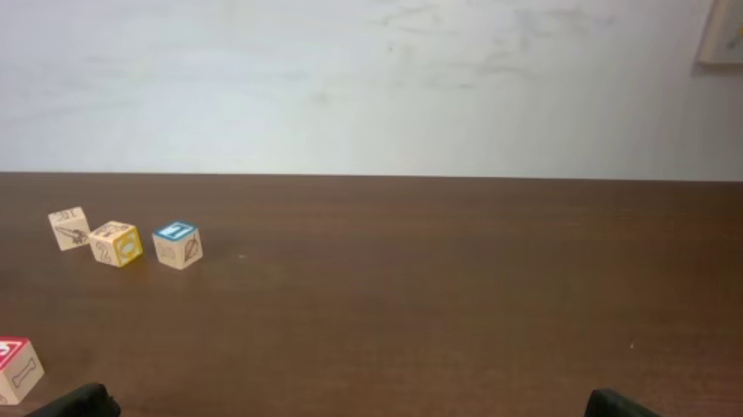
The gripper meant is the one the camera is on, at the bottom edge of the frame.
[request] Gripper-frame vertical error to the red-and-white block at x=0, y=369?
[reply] 5.1 inches down.
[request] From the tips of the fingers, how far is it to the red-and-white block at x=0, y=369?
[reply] 11.8 inches.
